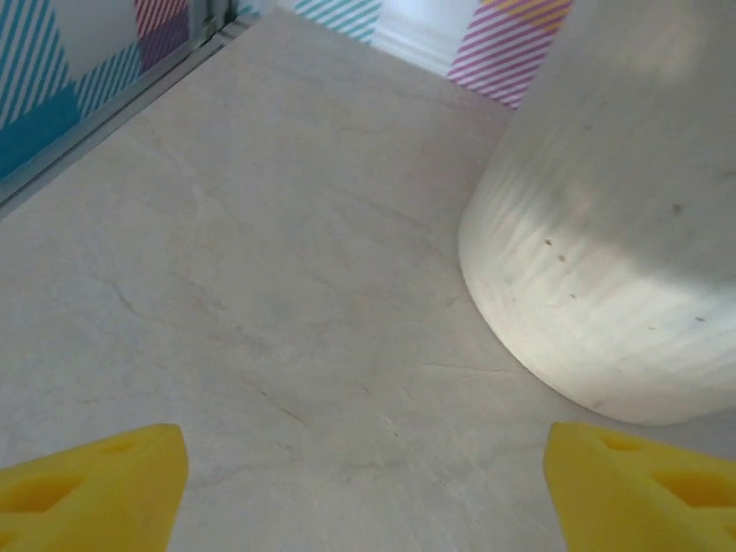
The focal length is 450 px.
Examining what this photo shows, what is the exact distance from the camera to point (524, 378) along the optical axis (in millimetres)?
276

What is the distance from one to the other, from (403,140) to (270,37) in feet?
0.573

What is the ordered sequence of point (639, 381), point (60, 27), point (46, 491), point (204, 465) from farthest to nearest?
point (60, 27) > point (639, 381) > point (204, 465) > point (46, 491)

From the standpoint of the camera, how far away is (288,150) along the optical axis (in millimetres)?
343

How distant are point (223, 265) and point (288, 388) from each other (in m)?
0.085

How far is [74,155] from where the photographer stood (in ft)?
0.957

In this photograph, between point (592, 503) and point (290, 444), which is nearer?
point (592, 503)

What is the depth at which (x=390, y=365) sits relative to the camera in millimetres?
257

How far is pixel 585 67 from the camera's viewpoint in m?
0.199

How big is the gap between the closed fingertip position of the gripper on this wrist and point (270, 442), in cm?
13.7

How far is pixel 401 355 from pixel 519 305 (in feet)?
0.243

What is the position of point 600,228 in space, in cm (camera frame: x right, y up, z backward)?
(10.8, 2.2, -20.2)

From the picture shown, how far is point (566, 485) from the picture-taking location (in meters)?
0.085

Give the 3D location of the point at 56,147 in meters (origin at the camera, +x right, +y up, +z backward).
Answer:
(-0.229, 0.098, -0.336)

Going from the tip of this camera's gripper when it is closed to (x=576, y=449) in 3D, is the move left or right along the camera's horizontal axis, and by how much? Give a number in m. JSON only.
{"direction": "right", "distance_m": 0.038}

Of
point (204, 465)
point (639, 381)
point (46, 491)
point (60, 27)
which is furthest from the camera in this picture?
point (60, 27)

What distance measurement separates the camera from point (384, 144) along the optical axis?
380 mm

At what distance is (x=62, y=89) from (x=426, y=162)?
0.928 feet

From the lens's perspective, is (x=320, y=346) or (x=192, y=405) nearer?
(x=192, y=405)

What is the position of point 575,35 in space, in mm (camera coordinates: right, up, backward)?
(100, 113, -209)

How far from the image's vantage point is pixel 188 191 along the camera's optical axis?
0.962 ft

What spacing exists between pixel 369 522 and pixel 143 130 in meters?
0.288

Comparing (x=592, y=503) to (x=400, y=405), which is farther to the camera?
(x=400, y=405)

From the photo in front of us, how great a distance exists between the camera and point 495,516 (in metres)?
0.222

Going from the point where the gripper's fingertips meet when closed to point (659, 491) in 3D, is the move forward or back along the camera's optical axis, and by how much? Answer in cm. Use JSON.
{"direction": "back", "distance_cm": 3.0}

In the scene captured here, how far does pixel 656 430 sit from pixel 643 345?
101 mm

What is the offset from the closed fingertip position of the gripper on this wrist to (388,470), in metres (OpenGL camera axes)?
(0.012, -0.060, -0.129)
